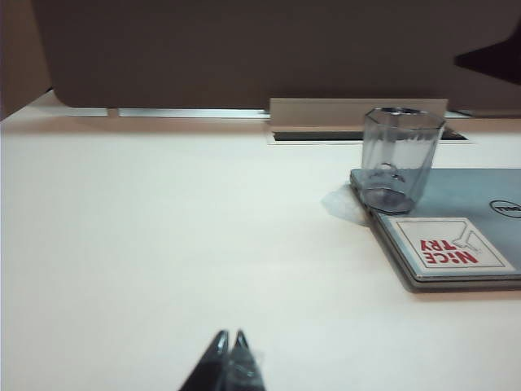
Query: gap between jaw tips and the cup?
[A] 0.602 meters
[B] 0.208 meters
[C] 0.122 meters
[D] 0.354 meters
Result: D
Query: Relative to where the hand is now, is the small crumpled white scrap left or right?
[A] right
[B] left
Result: A
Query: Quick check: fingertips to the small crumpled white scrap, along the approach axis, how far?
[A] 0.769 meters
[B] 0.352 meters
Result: B
